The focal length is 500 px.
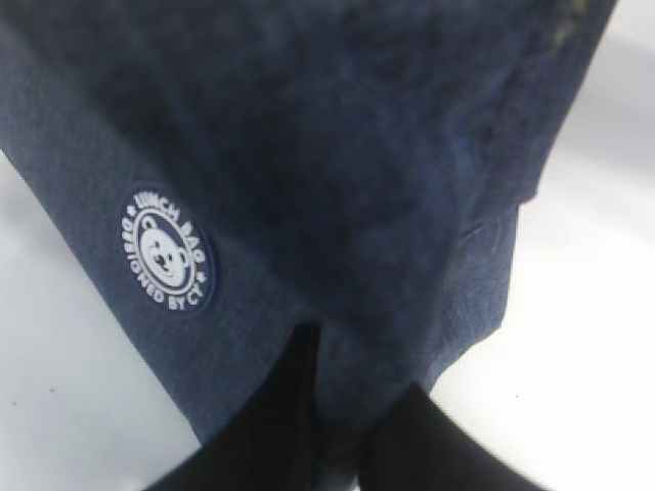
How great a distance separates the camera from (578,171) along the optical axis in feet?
0.986

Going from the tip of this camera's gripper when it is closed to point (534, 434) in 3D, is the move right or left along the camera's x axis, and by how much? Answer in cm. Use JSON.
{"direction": "right", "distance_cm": 8.4}

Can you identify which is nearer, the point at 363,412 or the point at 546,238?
the point at 363,412

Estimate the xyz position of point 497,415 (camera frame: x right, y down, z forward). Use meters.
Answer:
(0.072, 0.079, 0.214)

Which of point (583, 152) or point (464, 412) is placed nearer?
point (464, 412)

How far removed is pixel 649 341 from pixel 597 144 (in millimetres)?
129

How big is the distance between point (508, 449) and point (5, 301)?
0.216 metres

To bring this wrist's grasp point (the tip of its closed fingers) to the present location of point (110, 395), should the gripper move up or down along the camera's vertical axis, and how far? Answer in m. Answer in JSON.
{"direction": "down", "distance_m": 0.033}

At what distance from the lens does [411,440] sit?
0.073 metres

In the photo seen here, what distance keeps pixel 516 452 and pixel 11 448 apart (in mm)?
193

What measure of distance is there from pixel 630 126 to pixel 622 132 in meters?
0.010

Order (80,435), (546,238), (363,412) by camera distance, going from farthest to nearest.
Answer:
1. (546,238)
2. (80,435)
3. (363,412)

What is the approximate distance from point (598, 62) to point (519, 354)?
0.798 feet

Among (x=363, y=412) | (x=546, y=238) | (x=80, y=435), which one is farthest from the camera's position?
(x=546, y=238)

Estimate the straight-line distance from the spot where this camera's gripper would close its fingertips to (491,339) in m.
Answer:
0.135

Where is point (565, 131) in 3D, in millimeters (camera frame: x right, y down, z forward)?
(149, -61, 318)

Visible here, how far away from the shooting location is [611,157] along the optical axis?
1.021 feet

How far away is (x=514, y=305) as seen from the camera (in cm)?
24.4

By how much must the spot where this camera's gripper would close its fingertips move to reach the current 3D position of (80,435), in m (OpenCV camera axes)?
(-0.094, 0.045, 0.068)

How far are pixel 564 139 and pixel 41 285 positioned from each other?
0.296 metres

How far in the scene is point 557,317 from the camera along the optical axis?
244 millimetres

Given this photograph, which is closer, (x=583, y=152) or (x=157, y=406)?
(x=157, y=406)

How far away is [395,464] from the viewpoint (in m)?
0.067

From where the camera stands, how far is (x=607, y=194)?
0.293 metres

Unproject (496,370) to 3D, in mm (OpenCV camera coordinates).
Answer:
(75, 63, 225)

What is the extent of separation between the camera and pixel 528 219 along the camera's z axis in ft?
0.901

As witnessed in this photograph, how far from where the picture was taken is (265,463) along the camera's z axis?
2.62 inches
